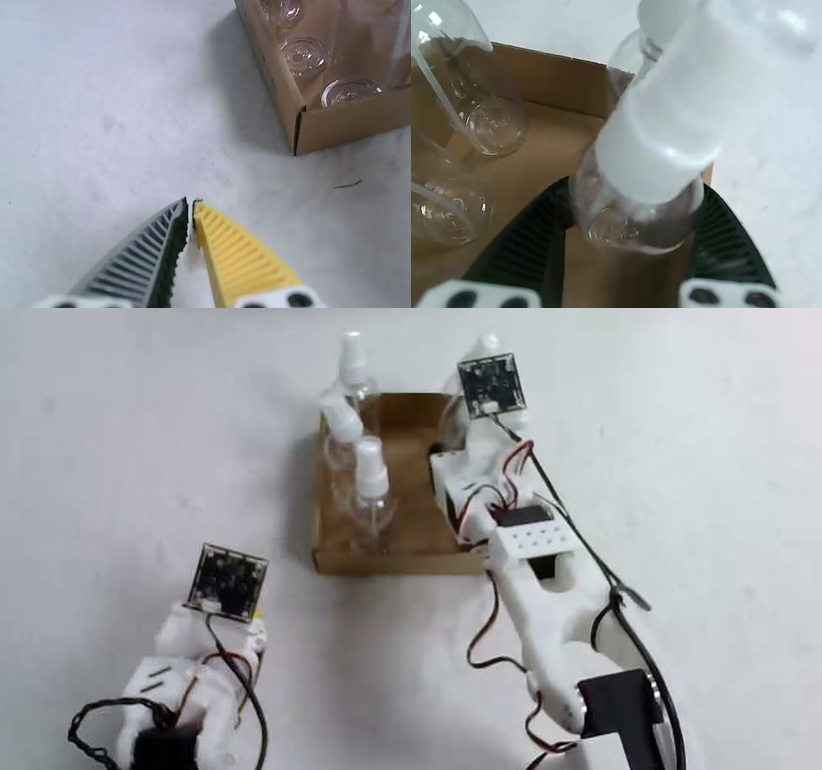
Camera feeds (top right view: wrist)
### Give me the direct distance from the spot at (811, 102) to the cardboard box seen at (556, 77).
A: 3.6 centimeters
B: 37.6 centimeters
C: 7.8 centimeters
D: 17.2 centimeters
D

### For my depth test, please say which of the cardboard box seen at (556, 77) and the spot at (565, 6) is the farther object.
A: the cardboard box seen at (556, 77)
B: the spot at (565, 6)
B

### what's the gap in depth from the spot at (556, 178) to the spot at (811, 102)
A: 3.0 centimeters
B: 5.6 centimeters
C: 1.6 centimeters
A

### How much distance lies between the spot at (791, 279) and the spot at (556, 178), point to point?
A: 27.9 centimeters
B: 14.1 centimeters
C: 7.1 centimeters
B

